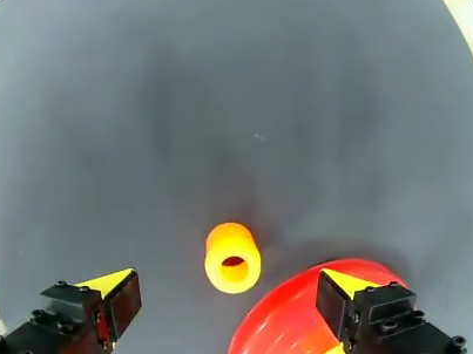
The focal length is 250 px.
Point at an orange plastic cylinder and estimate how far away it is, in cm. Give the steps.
Position in the image: (234, 258)
Edge pixels: (205, 258), (261, 258)
Apparent size = 261 - 205 = 56 px
Physical size ≈ 2.7 cm
Depth = focal length * physical size / apparent size = 250 * 2.7 / 56 = 12.1 cm
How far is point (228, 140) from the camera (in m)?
0.17
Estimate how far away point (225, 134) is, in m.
0.17
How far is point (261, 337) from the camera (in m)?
0.15
